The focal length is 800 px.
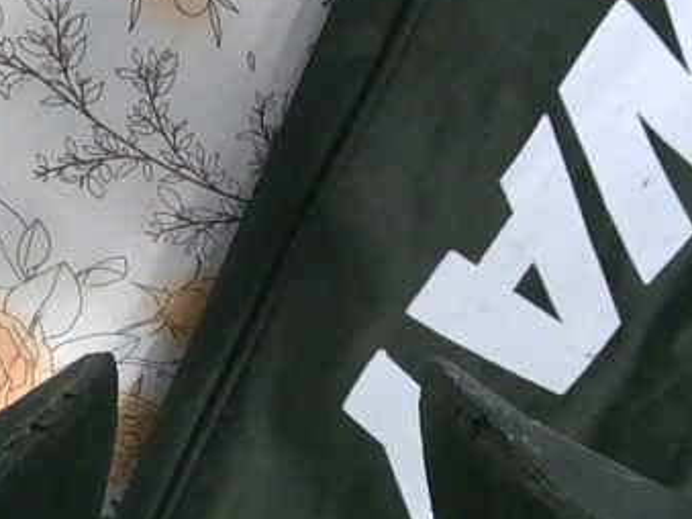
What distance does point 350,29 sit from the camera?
15.7 centimetres

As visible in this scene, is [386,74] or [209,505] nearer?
[386,74]

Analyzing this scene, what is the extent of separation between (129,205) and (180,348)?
3.8cm

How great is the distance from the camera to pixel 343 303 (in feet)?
0.577

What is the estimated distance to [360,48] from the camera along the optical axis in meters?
0.157

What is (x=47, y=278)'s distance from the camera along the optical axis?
16.0 cm

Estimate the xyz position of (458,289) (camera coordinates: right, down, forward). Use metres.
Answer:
(0.025, 0.007, 0.183)

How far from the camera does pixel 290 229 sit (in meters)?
0.168

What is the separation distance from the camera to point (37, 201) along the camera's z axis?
152 mm

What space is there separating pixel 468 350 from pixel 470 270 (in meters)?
0.021

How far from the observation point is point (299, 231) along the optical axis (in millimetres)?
169

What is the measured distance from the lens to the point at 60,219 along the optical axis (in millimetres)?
156

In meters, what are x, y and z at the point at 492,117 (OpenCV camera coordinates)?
(0.030, -0.029, 0.169)

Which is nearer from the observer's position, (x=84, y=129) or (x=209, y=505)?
(x=84, y=129)

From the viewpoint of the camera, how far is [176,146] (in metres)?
0.159

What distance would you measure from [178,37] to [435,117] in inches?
2.13

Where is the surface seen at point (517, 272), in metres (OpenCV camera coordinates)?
(0.039, 0.003, 0.187)

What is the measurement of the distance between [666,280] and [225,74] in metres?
0.119

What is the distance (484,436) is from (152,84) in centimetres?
9.1

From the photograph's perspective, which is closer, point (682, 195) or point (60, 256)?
point (60, 256)

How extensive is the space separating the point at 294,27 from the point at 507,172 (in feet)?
0.181

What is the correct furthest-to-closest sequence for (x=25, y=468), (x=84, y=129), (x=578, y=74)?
(x=578, y=74) → (x=84, y=129) → (x=25, y=468)

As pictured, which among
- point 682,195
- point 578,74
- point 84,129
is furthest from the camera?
point 682,195
